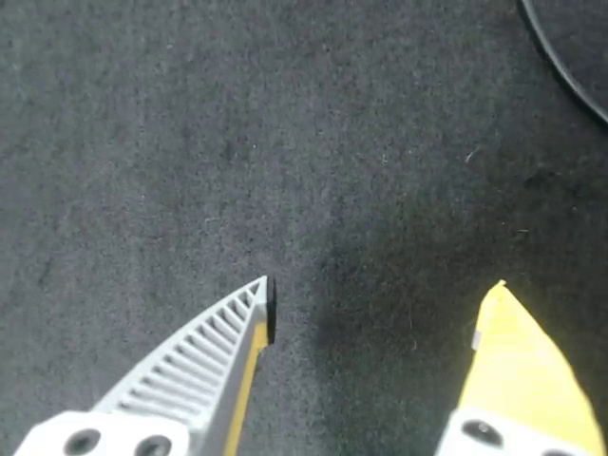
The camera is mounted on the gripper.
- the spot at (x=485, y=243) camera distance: 14.5 cm
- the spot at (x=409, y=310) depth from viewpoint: 14.6 cm
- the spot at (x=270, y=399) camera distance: 15.0 cm
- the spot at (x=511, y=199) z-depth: 14.4 cm
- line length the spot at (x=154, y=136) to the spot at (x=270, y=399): 10.4 cm
